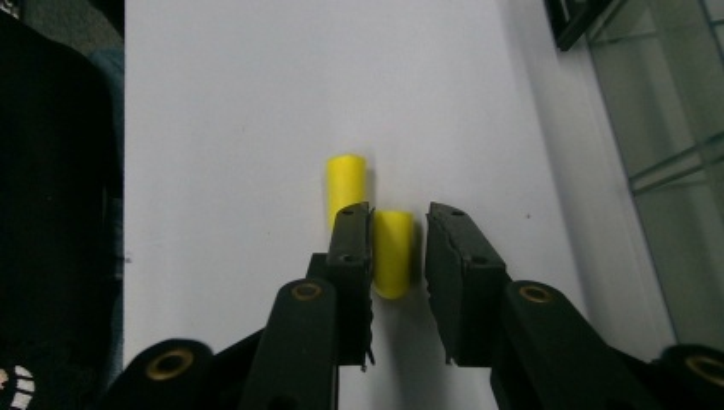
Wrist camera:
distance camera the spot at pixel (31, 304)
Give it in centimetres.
16.2 centimetres
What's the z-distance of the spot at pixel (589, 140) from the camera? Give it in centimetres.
11.3 centimetres
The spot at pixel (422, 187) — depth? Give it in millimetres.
117 millimetres
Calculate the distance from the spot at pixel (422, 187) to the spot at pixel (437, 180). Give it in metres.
0.005 metres
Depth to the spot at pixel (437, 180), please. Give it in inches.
4.6 inches
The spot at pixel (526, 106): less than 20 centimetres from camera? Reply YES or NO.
YES
